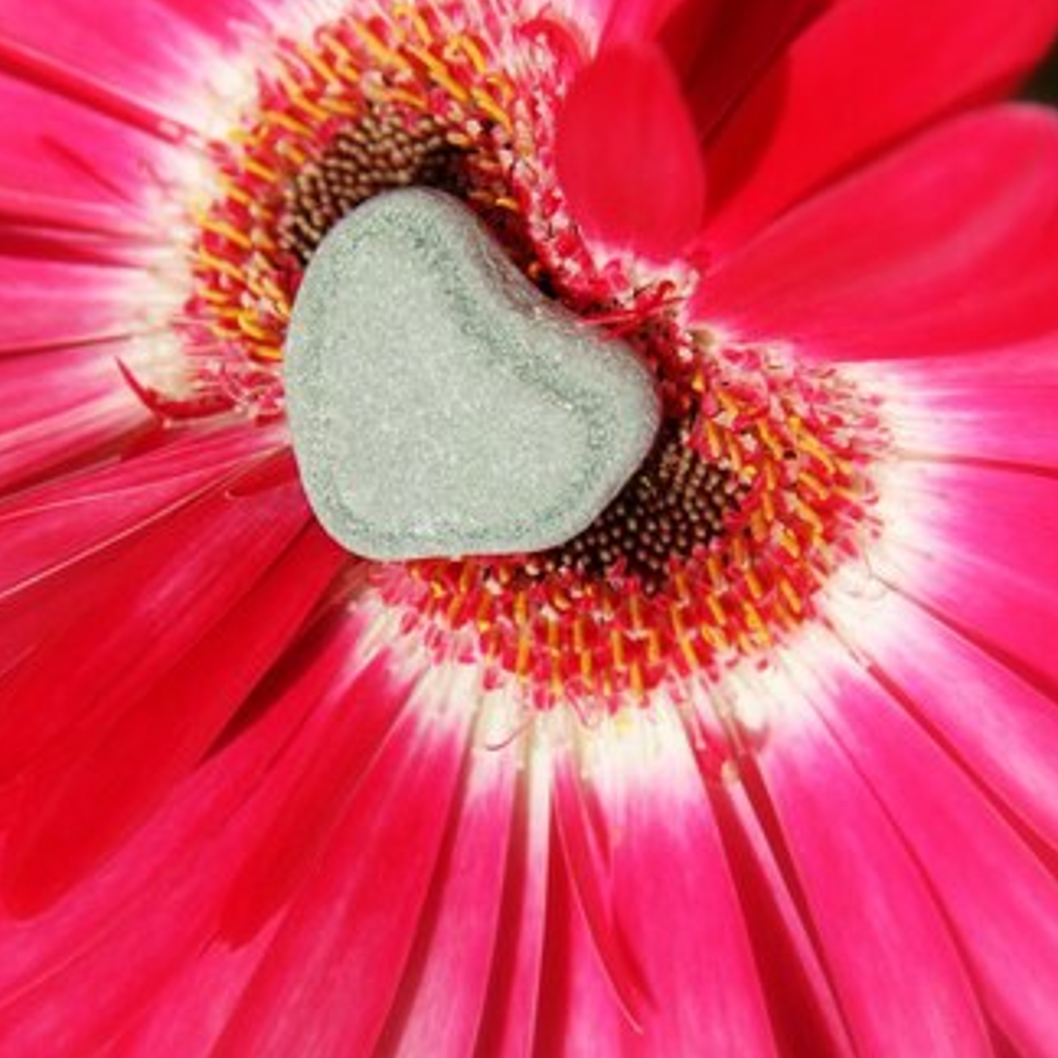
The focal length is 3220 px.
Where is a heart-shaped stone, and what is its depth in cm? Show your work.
Position in the image: (452, 393)
Opposite edges: (311, 259), (589, 524)
Span in the image = √((589 - 311)² + (524 - 259)²) = 384 px
Actual span ≈ 1.7 cm
Depth = focal length · actual span / span in the image = 3220 · 1.7 / 384 = 14.3 cm
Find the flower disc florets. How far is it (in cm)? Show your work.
Position in the image: (720, 413)
Opposite edges: (282, 40), (772, 648)
Span in the image = √((772 - 282)² + (648 - 40)²) = 781 px
Actual span ≈ 4.1 cm
Depth = focal length · actual span / span in the image = 3220 · 4.1 / 781 = 16.9 cm
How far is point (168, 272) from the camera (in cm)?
17.5
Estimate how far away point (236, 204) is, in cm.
17.3
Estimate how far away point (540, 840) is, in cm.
17.6
